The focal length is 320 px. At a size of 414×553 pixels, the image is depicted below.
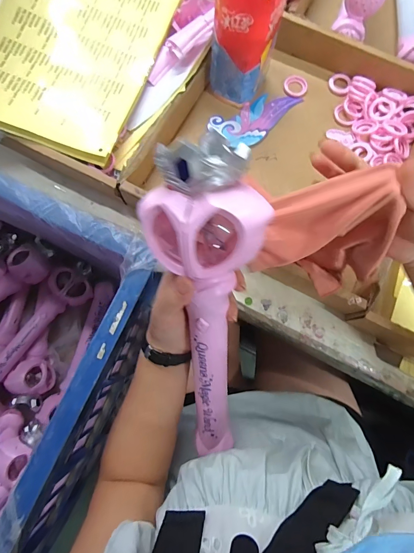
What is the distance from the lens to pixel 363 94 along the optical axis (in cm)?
49.5

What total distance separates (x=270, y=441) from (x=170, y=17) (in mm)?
612

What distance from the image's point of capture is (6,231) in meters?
0.793

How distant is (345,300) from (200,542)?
0.282 m

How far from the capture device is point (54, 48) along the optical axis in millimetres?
445

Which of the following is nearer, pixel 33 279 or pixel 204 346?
pixel 204 346

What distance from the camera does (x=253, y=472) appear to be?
29.0cm

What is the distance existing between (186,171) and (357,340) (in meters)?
0.342

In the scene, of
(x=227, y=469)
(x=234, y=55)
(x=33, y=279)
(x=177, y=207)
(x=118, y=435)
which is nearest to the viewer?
(x=177, y=207)

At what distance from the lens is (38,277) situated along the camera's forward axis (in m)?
0.709

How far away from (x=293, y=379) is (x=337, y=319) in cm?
18.9

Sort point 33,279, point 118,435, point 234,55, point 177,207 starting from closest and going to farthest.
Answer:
point 177,207 → point 118,435 → point 234,55 → point 33,279

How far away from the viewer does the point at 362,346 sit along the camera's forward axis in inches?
16.80

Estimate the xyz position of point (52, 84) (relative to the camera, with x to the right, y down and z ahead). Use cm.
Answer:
(-21.0, -26.0, 43.4)

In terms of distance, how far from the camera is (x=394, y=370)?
1.377ft

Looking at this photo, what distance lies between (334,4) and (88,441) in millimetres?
843

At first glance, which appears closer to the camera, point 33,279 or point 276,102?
point 276,102

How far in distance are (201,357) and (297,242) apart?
0.478 ft

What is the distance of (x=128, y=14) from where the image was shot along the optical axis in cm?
46.9

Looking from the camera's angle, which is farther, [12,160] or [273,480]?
[12,160]

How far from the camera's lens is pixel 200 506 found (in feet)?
0.863

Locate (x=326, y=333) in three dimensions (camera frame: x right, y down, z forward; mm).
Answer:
(160, 75, 427)

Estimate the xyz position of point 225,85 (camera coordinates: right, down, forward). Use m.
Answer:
(0.027, -0.282, 0.474)
